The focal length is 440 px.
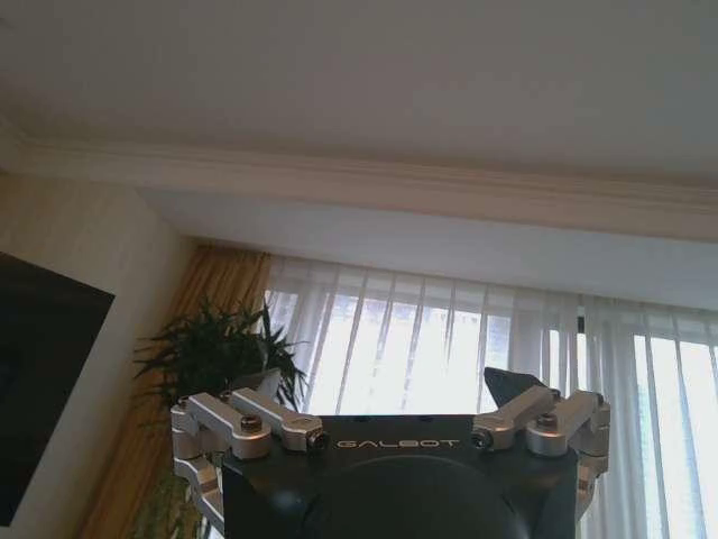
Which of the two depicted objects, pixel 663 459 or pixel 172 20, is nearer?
pixel 172 20

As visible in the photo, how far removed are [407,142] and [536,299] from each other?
4.490 ft

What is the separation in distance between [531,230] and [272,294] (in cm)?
167.4

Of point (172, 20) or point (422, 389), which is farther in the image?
point (422, 389)

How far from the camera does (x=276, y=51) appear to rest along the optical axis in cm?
161.4

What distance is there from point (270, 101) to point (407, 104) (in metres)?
0.581

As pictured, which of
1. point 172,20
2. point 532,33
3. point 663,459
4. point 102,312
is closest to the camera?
point 532,33

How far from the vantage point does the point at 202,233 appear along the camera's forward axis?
269.9 centimetres

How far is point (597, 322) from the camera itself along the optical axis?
2625mm

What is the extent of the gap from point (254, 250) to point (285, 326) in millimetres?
531

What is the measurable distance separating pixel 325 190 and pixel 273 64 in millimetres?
619

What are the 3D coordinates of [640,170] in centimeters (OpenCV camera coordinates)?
(118.2, -44.1, 184.9)

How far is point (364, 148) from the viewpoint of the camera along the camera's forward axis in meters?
2.053

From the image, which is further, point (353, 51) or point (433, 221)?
point (433, 221)

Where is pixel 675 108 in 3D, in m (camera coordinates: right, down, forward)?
(1.107, -0.582, 1.535)

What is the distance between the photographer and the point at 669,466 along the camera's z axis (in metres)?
2.250

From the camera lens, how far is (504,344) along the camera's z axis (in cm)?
260.4

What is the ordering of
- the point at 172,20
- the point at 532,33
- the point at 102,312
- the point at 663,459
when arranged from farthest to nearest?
the point at 663,459, the point at 102,312, the point at 172,20, the point at 532,33

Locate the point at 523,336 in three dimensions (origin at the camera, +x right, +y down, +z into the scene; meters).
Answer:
(0.969, 0.365, 2.614)

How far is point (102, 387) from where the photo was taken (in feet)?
7.536

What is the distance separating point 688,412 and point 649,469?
390mm

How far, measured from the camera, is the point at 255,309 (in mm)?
2706

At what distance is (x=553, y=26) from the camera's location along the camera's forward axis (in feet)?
4.397
